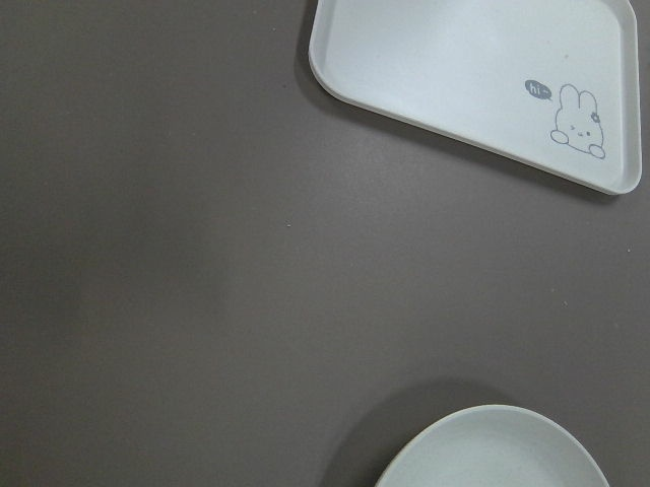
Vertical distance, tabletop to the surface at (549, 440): 20 mm
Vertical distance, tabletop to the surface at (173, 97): 0 mm
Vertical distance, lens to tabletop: 285 mm
